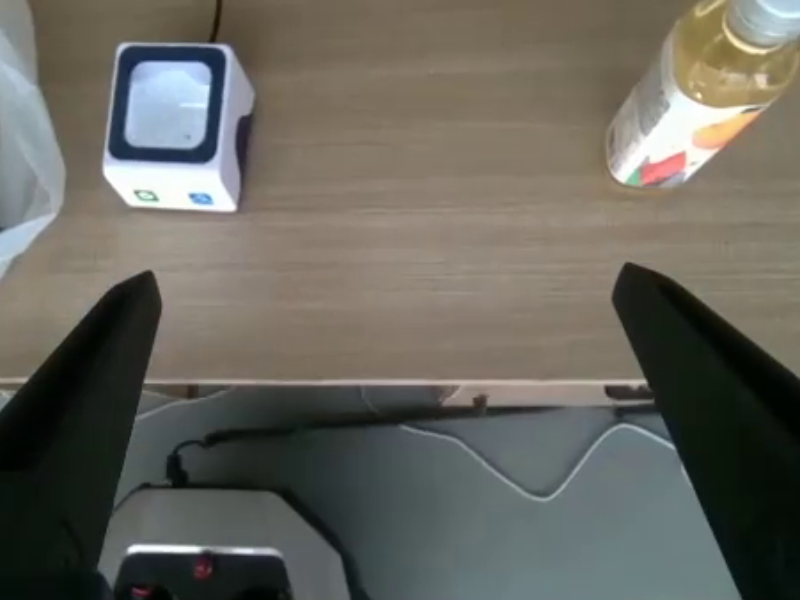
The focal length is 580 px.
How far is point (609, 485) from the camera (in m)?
1.10
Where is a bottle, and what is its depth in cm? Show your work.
Position in the image: (724, 70)
Opposite edges: (661, 49), (759, 114)
Span in the image = √((759 - 661)² + (114 - 49)²) = 118 px
Actual span ≈ 6.6 cm
Depth = focal length · actual span / span in the image = 580 · 6.6 / 118 = 32.4 cm
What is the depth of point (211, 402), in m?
1.19
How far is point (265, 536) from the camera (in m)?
0.95
